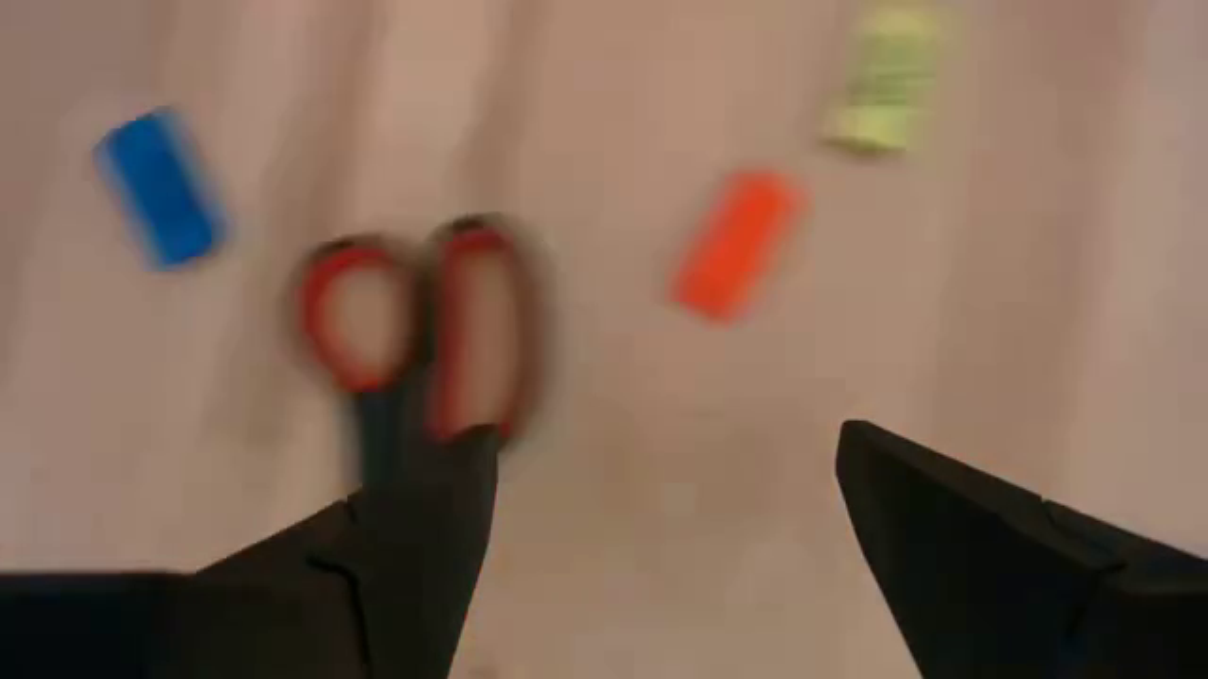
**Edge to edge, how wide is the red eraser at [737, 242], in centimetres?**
Somewhere near 2.4 centimetres.

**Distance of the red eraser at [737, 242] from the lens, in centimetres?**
That's 18.7 centimetres.

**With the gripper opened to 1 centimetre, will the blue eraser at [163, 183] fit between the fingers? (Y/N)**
N

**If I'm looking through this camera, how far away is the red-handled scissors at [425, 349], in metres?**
Close to 0.186 metres.

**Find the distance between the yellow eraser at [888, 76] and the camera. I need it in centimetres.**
The camera is 19.1 centimetres from the yellow eraser at [888, 76].

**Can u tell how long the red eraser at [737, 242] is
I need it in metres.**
Roughly 0.050 metres at its longest.

